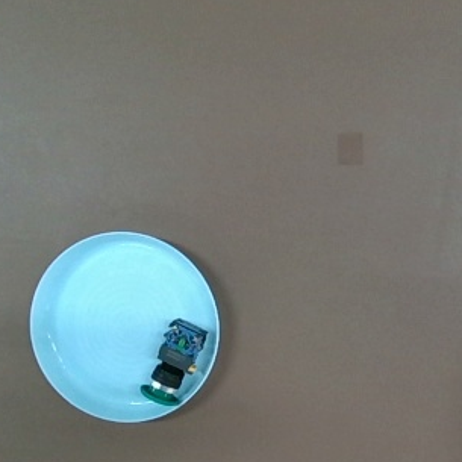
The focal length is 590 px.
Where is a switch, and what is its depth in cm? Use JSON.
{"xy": [174, 359], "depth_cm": 54.5}
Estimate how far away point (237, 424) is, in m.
0.583
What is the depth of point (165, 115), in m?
0.557
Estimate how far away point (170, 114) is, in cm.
55.6
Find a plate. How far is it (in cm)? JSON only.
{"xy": [90, 302], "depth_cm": 57.6}
